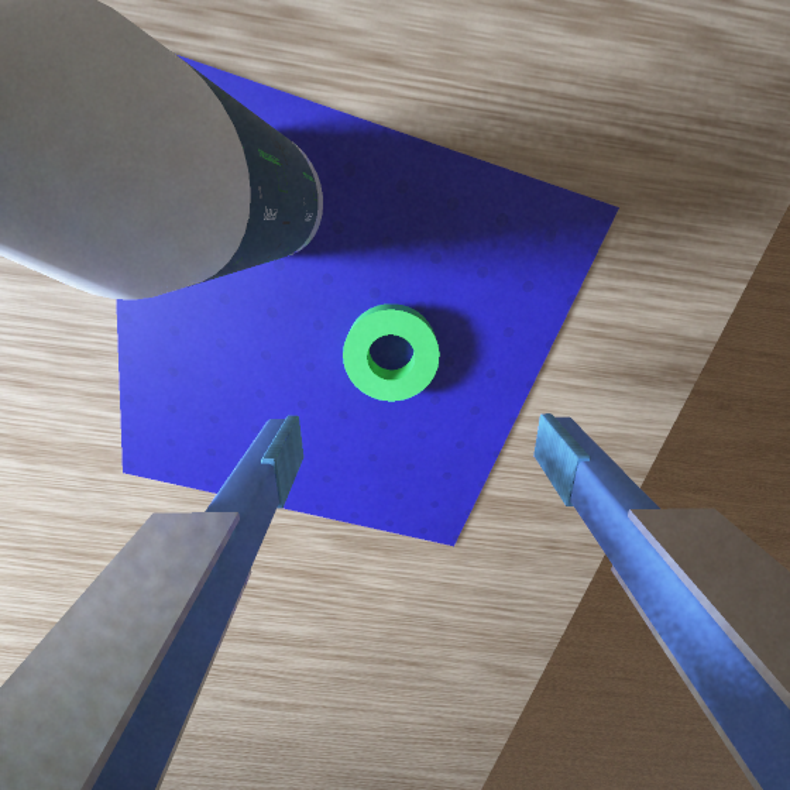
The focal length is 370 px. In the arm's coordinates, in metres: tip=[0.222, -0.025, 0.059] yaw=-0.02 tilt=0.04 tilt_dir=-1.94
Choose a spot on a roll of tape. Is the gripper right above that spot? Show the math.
Roll of tape: at (383, 377)
Spot straight below the gripper: (411, 350)
Error right in the image ≈ -0.020 m
Error up in the image ≈ -0.013 m
Image right, in the arm's axes = (cos(yaw), sin(yaw)) = (cos(-0.02), sin(-0.02)) = (1.000, -0.020)
Image up, in the arm's axes = (-sin(yaw), cos(yaw)) = (0.020, 1.000)
Move = error right × image right + error up × image up = -0.020 × (1.000, -0.020) + (-0.013) × (0.020, 1.000) = (-0.020, -0.013) m
New position = tip + move = (0.222, -0.025) + (-0.020, -0.013) = (0.202, -0.038) m
Length of the move = √((-0.020)² + (-0.013)²) = 0.024 m
Lined up (within 0.02 m)? 0.024 ≥ 0.02, so no
